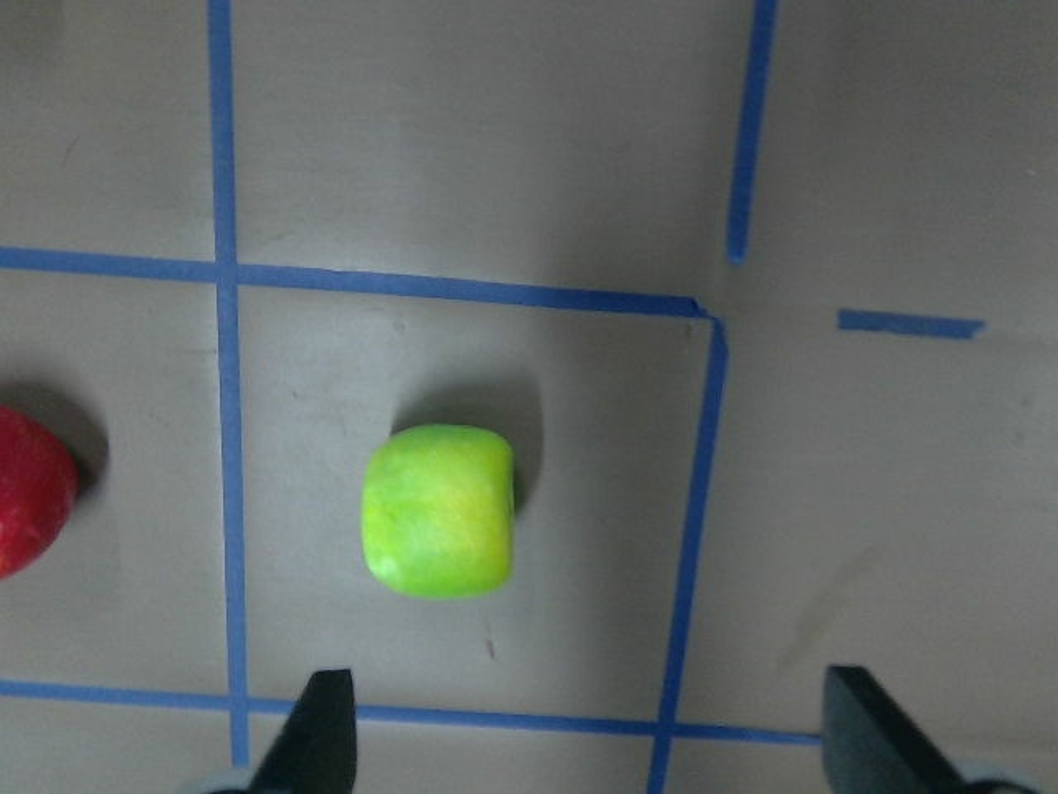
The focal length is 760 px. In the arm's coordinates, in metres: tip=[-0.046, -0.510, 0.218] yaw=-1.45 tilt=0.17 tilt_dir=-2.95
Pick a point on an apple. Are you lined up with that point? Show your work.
Apple: pixel (438, 480)
Going straight down, the gripper lands at: (552, 390)
Offset right in the image ~ -0.051 m
Offset up in the image ~ -0.022 m
Image right, in the arm's axes = (cos(yaw), sin(yaw)) = (cos(-1.45), sin(-1.45)) = (0.121, -0.993)
Image up, in the arm's axes = (-sin(yaw), cos(yaw)) = (0.993, 0.121)
Move = offset right * image right + offset up * image up = -0.051 * (0.121, -0.993) + (-0.022) * (0.993, 0.121) = (-0.028, 0.048) m
Goal = tip + move = (-0.046, -0.510) + (-0.028, 0.048) = (-0.074, -0.462) m
Distance to move = sqrt((-0.028)**2 + 0.048**2) = 0.056 m
Lined up (within 0.02 m)? 0.056 >= 0.02, so no
